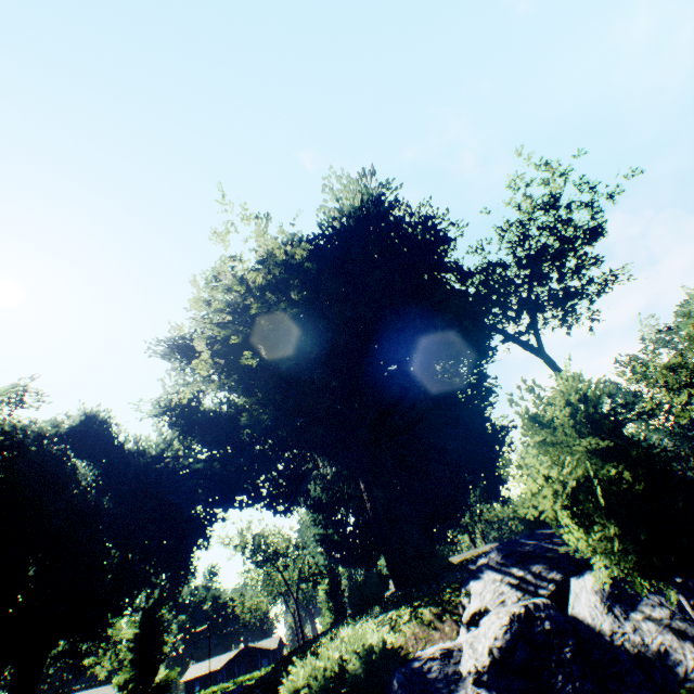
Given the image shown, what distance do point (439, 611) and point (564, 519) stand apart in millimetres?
6883

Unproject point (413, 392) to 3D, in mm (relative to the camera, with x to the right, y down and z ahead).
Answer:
(6330, 4272, 32938)

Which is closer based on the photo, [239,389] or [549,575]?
[549,575]

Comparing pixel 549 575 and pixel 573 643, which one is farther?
pixel 549 575

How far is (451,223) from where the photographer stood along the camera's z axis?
20.9 meters

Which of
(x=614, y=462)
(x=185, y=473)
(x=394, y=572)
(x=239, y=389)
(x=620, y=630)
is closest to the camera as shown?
(x=614, y=462)

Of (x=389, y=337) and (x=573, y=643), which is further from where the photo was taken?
(x=389, y=337)

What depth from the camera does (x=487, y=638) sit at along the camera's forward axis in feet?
25.4

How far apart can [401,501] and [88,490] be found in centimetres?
2481

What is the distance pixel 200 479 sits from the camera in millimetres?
27078

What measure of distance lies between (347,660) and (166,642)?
64484 mm

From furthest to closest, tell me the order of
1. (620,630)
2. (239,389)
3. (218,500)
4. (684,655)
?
1. (218,500)
2. (239,389)
3. (620,630)
4. (684,655)

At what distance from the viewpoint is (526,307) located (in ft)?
64.1

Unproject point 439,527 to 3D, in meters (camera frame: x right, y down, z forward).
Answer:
(11.04, 21.50, 41.31)

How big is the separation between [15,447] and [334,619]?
178 ft

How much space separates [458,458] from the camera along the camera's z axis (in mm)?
37406

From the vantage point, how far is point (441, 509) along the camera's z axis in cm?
3694

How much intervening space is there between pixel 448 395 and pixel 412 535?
1533 centimetres

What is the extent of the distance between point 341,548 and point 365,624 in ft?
88.2

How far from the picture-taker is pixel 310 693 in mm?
7633

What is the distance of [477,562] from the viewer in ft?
33.5

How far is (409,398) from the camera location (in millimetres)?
33938

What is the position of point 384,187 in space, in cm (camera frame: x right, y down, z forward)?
(241, -1032, 2239)
